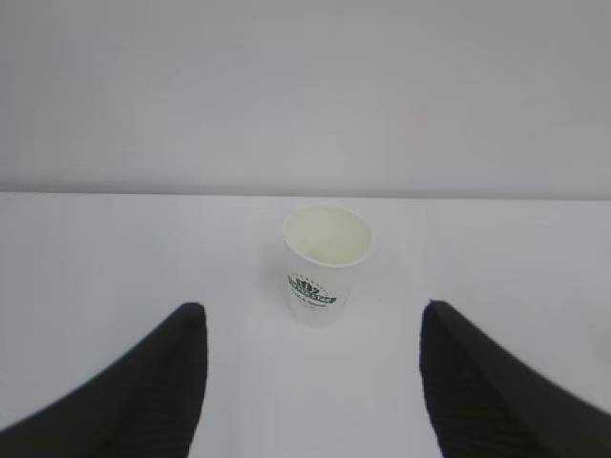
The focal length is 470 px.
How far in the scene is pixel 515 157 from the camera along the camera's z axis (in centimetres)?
67.5

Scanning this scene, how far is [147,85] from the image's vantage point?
0.560m

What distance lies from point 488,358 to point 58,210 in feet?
2.050

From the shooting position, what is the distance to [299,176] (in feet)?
2.209

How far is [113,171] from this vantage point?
647mm

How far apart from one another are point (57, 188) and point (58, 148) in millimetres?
72

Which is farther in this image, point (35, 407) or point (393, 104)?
point (393, 104)

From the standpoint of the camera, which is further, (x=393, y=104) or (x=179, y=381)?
(x=393, y=104)

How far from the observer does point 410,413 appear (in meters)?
0.443

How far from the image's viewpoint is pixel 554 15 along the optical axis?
532mm

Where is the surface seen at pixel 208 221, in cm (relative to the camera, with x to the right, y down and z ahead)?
(-12.7, 1.1, 61.4)

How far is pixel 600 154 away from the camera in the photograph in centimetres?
68.1

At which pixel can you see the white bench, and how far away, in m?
(115, 259), 0.554 m

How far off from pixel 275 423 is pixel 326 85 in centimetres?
38.0

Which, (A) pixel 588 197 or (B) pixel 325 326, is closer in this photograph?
(B) pixel 325 326

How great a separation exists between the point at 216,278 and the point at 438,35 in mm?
377

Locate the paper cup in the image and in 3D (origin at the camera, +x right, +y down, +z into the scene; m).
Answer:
[325, 264], at (0.017, 0.046, 0.417)

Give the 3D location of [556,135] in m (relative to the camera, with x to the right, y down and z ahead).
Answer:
(0.344, -0.107, 0.652)

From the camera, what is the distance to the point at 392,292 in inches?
21.78
